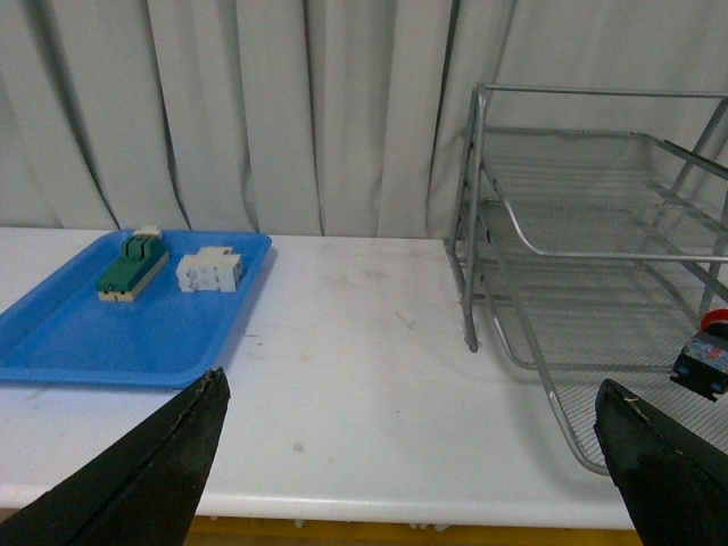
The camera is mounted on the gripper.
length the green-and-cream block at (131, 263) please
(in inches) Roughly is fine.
4 inches.
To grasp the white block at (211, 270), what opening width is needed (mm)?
Maybe 82 millimetres.
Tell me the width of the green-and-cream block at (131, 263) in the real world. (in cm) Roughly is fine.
5 centimetres
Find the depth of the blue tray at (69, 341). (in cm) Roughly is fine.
The camera is 52 centimetres from the blue tray at (69, 341).
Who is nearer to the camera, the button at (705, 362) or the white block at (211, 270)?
The button.
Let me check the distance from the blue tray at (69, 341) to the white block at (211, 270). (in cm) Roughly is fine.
I get 18 centimetres.
